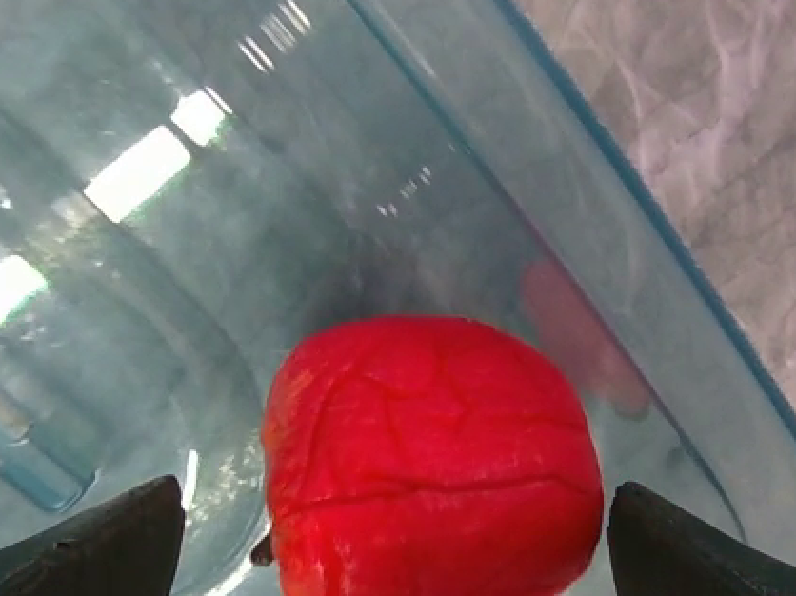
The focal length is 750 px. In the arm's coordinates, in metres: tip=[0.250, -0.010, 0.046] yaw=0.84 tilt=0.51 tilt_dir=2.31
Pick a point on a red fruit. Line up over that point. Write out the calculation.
Red fruit: at (437, 497)
Where the gripper would land: (390, 502)
Gap right in the picture ~ 0.007 m
Gap up in the picture ~ 0.014 m
Picture right, in the arm's axes = (cos(yaw), sin(yaw)) = (cos(0.84), sin(0.84)) = (0.667, 0.745)
Picture up, in the arm's axes = (-sin(yaw), cos(yaw)) = (-0.745, 0.667)
Move = gap right * picture right + gap up * picture up = 0.007 * (0.667, 0.745) + 0.014 * (-0.745, 0.667) = (-0.006, 0.015) m
New position = tip + move = (0.250, -0.010) + (-0.006, 0.015) = (0.244, 0.005) m
Length of the move = sqrt((-0.006)**2 + 0.015**2) = 0.016 m
Lined up to begin with (within 0.02 m)? 0.016 < 0.02, so yes
